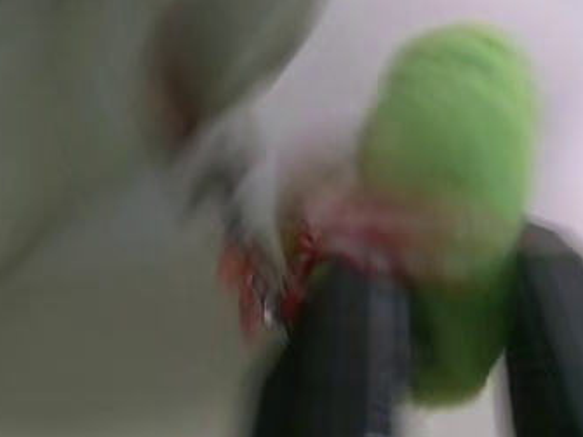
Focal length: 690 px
Checking: how far is the spot at <345, 296> from my camera right now?
Options: 7.2 cm | 47.4 cm | 13.5 cm | 25.3 cm
Answer:
7.2 cm
Between the spot at <522, 136> and the spot at <474, 121>, what's the distance, in centimetres?
Answer:
0.9 cm
The spot at <345, 296> is how far from the spot at <561, 324>?
Options: 1.1 cm | 2.2 cm
Answer:
2.2 cm
What's the length of the vector from the spot at <498, 296> to the spot at <381, 235>, in centimetres?
Answer:
1.5 cm
Estimate depth: the spot at <498, 296>.
Options: 4.2 cm | 26.3 cm | 7.8 cm | 14.3 cm
Answer:
7.8 cm
What distance separates the spot at <415, 279> from the camera?
Options: 4.5 cm | 7.9 cm
Answer:
7.9 cm
